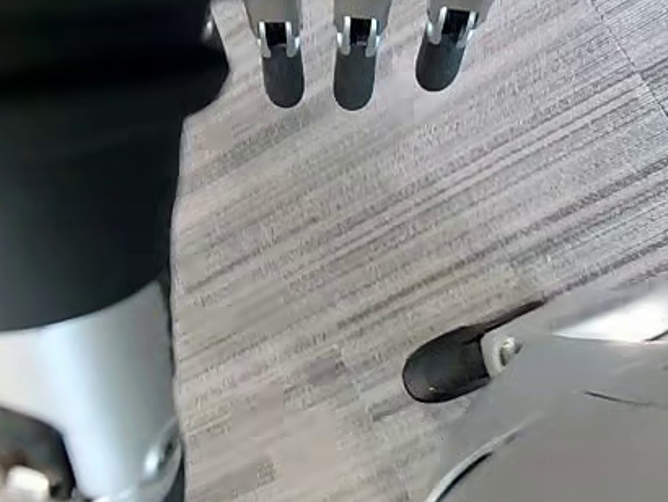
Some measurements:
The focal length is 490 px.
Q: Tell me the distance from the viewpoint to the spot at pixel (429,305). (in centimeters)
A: 55 cm
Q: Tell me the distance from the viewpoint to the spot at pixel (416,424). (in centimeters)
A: 55 cm
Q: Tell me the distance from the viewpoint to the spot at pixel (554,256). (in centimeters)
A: 53 cm
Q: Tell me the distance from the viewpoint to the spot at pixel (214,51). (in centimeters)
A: 6 cm
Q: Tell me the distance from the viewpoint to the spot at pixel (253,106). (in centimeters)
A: 60 cm
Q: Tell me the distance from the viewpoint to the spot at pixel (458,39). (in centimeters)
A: 15 cm
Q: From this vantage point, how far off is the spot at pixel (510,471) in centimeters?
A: 15 cm
